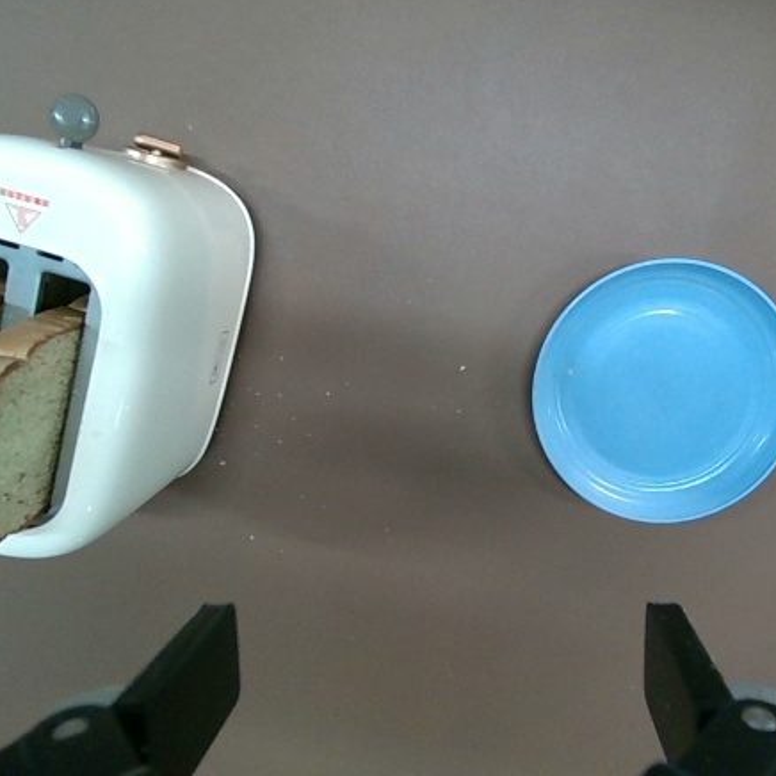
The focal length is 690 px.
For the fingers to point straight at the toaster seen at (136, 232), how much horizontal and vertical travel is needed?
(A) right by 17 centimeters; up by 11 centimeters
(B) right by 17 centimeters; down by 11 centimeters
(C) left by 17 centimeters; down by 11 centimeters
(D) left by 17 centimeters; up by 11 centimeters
D
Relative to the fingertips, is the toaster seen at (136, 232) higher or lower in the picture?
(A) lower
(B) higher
B
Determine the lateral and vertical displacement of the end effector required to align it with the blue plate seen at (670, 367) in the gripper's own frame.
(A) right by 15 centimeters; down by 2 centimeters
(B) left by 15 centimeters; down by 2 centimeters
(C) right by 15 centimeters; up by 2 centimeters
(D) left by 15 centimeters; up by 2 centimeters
C
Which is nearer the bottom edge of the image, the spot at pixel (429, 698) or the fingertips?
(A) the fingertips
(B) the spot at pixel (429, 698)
B
